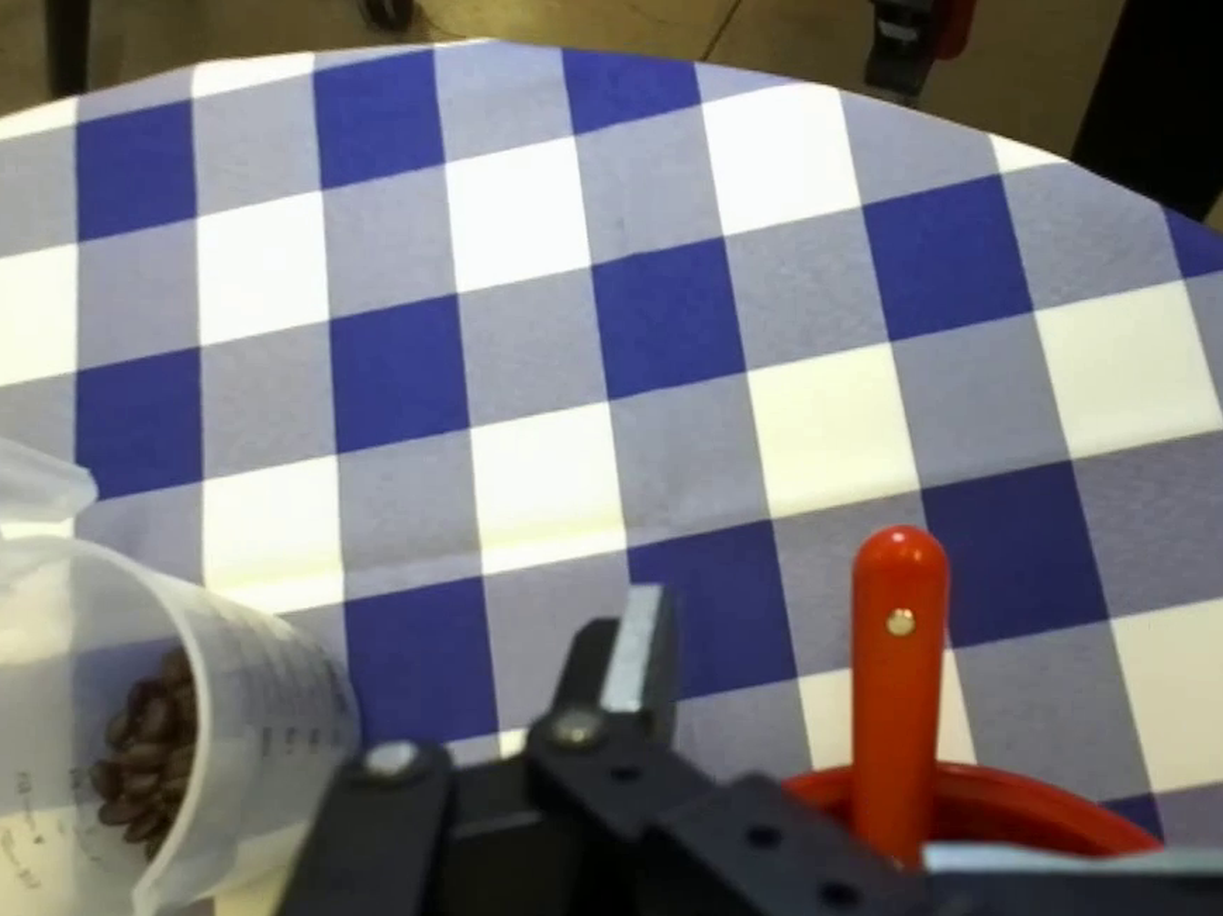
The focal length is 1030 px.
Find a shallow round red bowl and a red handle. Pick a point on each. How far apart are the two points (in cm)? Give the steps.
Shallow round red bowl: at (1005, 806), depth ≈ 20.3 cm
Red handle: at (900, 564), depth ≈ 18.3 cm
Difference across the image ≈ 5.4 cm
Depth difference = 20.3 - 18.3 = 2.0 cm
Total distance = sqrt(difference across the image^2 + depth difference^2) = sqrt(5.4^2 + 2.0^2) = 5.8 cm
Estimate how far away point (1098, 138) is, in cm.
54.4
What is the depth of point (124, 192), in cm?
33.4
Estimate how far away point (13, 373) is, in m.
0.323
